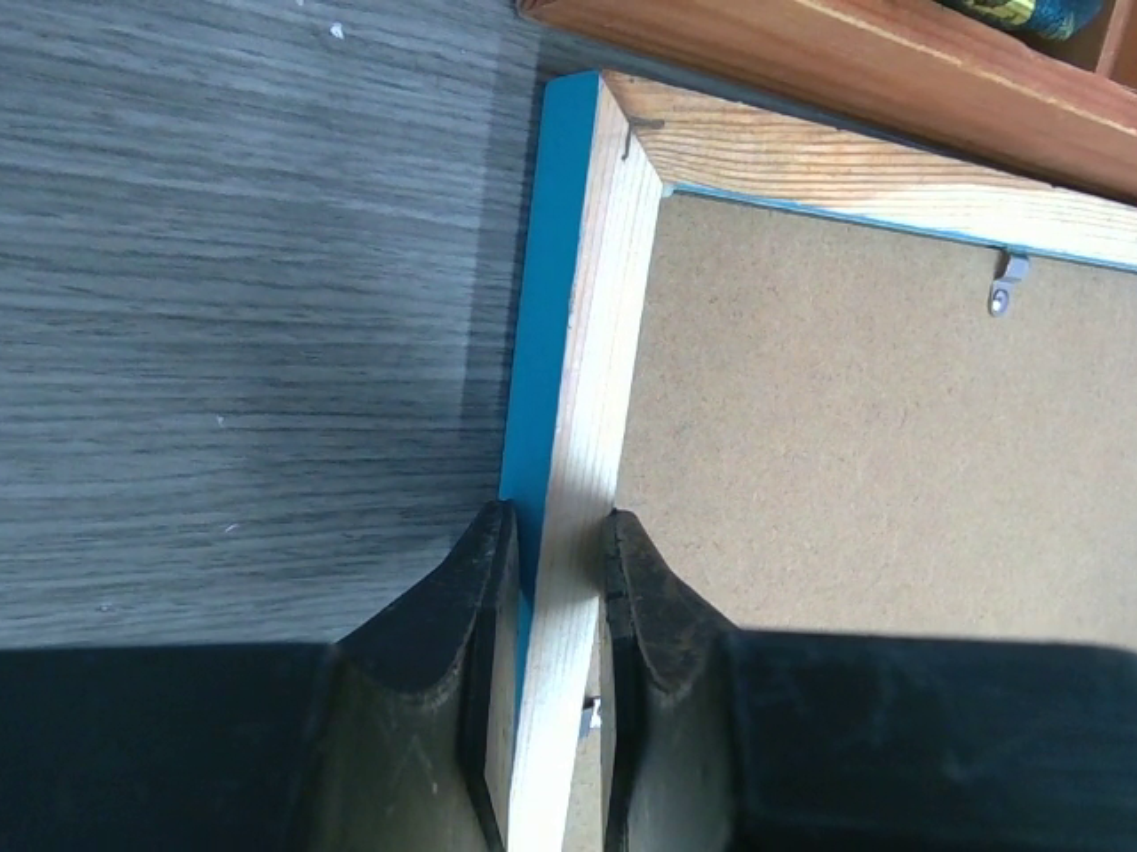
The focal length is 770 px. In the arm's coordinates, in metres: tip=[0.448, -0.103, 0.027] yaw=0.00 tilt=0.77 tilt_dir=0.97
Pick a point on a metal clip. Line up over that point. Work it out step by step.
Metal clip: pixel (1013, 261)
Going straight down, the gripper lands at: (553, 522)
Error right in the image ≈ 0.127 m
Error up in the image ≈ 0.047 m
Image right, in the arm's axes = (cos(yaw), sin(yaw)) = (cos(0.00), sin(0.00)) = (1.000, 0.000)
Image up, in the arm's axes = (-sin(yaw), cos(yaw)) = (0.000, 1.000)
Move = error right × image right + error up × image up = 0.127 × (1.000, 0.000) + 0.047 × (0.000, 1.000) = (0.127, 0.047) m
Goal = tip + move = (0.448, -0.103) + (0.127, 0.047) = (0.575, -0.056) m
Length of the move = √(0.127² + 0.047²) = 0.135 m
Already lined up (within 0.02 m)? 0.135 ≥ 0.02, so no
